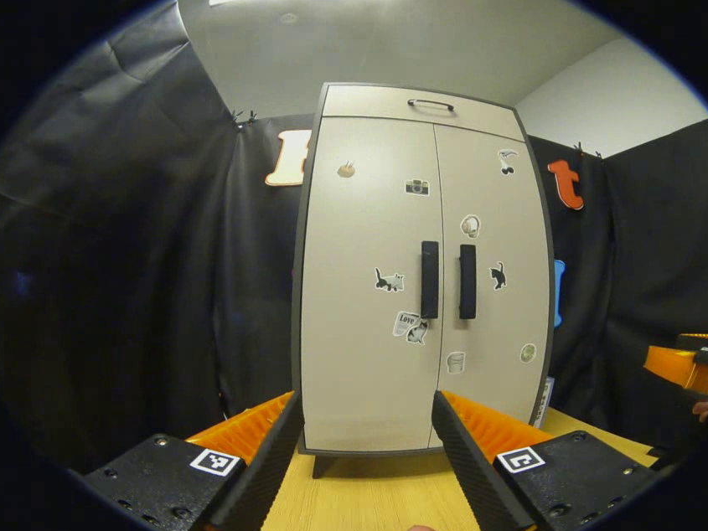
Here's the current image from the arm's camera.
Find the distance between the light grey double-door shoe cabinet near 416,265 and the camera. Use centimetres. Digits only.
Answer:
45.8
Given the point at 565,330 and the point at 440,455, return the one farther from the camera.
Answer:
point at 565,330
I wonder if the point at 232,195 is further away from the camera than the point at 200,446.
Answer:
Yep
Tell me the distance from the viewpoint to the point at 436,208. Use centimetres. Digits only.
Answer:
47.5
Tell me the distance between the point at 440,455 and the light grey double-door shoe cabinet near 416,265. Use centimetres. Digits only.
Answer:
58.0
What distance is the point at 560,430 from the camera at? Use centimetres. Digits only.
Answer:
49.0
